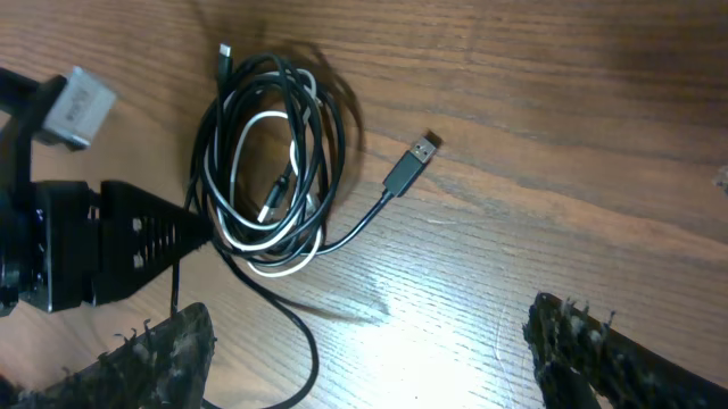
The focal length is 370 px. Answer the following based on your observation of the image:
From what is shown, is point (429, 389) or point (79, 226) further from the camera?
point (429, 389)

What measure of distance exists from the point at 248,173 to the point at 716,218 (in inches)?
11.25

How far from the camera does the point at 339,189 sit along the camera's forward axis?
259 mm

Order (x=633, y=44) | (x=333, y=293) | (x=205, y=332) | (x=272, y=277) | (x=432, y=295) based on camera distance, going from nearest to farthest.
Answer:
(x=205, y=332) → (x=633, y=44) → (x=432, y=295) → (x=333, y=293) → (x=272, y=277)

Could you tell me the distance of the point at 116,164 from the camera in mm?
368

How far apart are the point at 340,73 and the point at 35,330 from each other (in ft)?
1.652

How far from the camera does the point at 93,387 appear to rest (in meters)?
0.058

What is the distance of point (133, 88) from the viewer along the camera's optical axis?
350 millimetres

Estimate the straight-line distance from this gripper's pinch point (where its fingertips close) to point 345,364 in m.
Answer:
0.188

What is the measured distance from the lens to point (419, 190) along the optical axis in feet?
0.768

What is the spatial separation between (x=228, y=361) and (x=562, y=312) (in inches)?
11.92

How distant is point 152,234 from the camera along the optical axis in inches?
8.88

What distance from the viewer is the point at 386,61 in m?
0.240

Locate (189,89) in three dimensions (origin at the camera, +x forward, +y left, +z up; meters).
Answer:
(0.318, 0.148, 0.099)

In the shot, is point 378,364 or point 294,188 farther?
point 294,188

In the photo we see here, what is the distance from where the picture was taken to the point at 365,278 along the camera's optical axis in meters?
0.254

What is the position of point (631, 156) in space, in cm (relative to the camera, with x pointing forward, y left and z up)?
(18.5, -13.8, 2.4)

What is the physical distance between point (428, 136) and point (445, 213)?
49mm

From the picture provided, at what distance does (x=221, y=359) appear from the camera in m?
0.318

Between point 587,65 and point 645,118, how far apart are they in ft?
0.129

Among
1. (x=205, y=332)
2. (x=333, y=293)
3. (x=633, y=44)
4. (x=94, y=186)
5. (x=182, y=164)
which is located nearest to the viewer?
(x=205, y=332)

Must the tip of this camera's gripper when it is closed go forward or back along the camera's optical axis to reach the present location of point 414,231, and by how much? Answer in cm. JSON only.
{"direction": "forward", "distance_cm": 14.2}

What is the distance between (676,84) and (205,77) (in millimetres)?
317

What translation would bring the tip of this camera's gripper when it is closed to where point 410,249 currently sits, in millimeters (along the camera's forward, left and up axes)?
(144, -32, 5)

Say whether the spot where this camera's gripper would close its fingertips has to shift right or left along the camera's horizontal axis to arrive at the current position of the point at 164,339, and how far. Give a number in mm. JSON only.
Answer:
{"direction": "left", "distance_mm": 40}

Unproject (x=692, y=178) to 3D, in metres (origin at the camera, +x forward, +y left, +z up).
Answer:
(0.176, -0.159, 0.011)

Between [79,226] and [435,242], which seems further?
[435,242]
